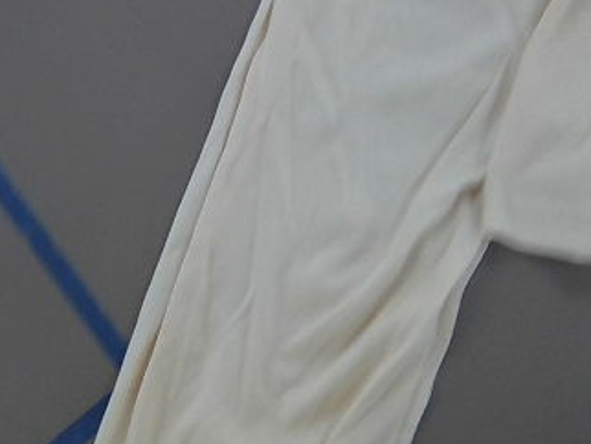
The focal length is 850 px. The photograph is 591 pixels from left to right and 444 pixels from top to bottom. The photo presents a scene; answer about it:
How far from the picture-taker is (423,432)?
1.216ft

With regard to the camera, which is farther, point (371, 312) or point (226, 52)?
point (226, 52)

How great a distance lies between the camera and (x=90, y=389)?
0.382 m

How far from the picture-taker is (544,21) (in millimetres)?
393

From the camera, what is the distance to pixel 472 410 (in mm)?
371

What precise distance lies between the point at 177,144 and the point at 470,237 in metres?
0.139

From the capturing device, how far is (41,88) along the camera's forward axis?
406 mm

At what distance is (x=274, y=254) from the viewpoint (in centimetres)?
38.1

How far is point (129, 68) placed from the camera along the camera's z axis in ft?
1.324

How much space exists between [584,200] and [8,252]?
261mm

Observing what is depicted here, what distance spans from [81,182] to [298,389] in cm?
14.0

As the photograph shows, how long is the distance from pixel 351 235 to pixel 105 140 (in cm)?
12.4

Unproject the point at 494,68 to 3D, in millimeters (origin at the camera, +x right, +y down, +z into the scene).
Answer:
(88, -68, 391)

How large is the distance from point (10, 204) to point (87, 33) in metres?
0.090

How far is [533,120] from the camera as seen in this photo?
386 millimetres

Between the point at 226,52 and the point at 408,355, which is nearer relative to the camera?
the point at 408,355

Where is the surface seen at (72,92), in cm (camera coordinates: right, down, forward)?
(-10.7, -6.2, 40.4)

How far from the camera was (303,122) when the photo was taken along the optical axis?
390 mm

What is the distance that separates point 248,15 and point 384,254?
12.9cm

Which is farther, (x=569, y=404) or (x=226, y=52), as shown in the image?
(x=226, y=52)

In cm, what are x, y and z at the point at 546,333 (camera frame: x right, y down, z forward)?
(10.6, 4.7, 37.3)
